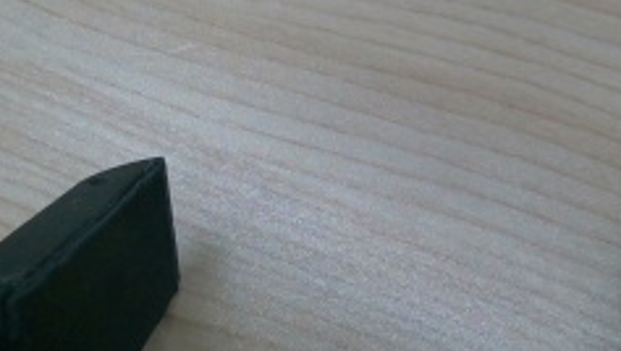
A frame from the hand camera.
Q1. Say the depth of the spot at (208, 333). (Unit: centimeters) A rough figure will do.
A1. 10 cm

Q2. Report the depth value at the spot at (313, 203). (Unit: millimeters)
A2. 107 mm

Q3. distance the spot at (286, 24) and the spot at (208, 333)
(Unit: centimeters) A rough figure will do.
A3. 6 cm

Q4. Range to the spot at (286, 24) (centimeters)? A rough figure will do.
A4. 12 cm

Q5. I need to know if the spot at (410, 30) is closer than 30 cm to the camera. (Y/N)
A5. Y

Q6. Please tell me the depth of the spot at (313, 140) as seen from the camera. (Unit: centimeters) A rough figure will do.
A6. 11 cm

